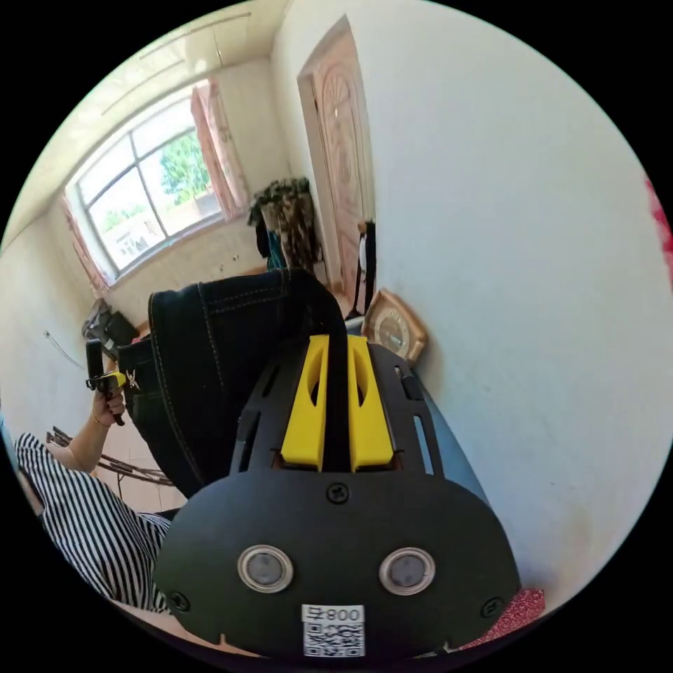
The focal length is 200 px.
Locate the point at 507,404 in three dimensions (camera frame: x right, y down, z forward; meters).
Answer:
(0.423, 0.152, 0.376)

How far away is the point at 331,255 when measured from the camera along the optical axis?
1503 mm

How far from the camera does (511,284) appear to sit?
296 mm

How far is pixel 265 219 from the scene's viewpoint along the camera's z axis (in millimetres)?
1354

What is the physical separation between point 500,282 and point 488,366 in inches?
8.34

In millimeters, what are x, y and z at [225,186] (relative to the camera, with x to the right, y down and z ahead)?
(-1117, -1554, 1405)

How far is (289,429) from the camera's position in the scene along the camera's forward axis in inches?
2.66

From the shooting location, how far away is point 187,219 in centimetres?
162.4

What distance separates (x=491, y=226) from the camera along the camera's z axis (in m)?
0.28

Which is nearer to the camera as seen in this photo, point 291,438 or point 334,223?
point 291,438

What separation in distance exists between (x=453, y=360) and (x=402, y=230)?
1.437ft

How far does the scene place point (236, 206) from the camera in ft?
5.24

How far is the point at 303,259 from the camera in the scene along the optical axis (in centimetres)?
163.0

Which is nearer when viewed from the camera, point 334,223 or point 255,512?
point 255,512

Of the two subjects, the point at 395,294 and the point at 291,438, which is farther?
the point at 395,294

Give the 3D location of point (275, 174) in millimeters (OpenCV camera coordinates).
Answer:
(-643, -1727, 1522)

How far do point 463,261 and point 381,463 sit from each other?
49.7 cm

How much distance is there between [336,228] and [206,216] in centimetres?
162.6

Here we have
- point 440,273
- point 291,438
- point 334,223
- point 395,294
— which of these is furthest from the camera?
point 334,223

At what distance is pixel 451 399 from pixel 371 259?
657 millimetres

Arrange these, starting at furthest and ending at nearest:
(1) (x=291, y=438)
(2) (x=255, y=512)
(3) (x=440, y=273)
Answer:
(3) (x=440, y=273) > (1) (x=291, y=438) > (2) (x=255, y=512)

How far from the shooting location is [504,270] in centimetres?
30.0
